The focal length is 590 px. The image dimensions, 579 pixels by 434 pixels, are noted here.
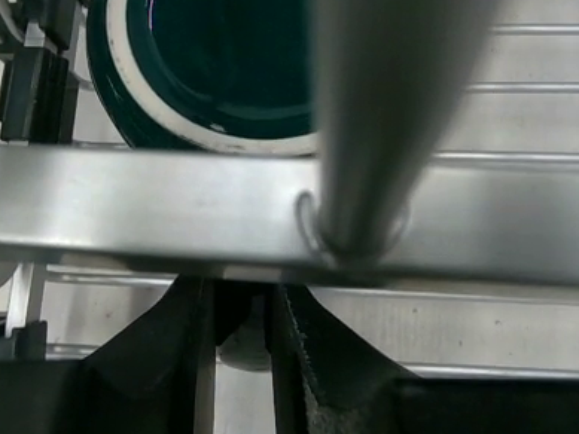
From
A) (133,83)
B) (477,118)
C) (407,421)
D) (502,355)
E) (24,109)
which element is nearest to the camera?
(407,421)

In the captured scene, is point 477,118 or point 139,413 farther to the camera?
point 477,118

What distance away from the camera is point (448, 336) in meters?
0.231

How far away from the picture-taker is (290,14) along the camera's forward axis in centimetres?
12.7

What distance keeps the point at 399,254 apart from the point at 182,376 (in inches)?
1.26

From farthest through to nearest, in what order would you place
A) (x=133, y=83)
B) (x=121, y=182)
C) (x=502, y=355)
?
1. (x=502, y=355)
2. (x=133, y=83)
3. (x=121, y=182)

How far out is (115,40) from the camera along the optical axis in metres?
0.122

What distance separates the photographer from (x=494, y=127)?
24.8cm

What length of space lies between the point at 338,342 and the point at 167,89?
6.4 centimetres

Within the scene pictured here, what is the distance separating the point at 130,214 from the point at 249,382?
0.165 m

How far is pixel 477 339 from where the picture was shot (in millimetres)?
231

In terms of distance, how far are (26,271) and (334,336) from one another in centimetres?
12.0

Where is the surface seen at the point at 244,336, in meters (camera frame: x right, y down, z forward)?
(-0.010, 0.027, 0.136)

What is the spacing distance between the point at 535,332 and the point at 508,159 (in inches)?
2.69

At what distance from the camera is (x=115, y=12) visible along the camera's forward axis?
0.123 m

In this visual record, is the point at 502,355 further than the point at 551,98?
No

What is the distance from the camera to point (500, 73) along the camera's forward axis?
0.253 m

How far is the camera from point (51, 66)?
0.569 ft

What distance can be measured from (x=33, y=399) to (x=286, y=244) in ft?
0.158

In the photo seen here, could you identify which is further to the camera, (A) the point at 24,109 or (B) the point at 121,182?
(A) the point at 24,109

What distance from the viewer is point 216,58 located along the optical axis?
0.124 metres

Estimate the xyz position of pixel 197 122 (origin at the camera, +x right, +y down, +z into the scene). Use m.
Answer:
(-0.019, -0.019, 0.119)

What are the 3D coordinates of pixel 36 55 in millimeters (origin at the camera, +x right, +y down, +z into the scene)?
(-77, -49, 170)
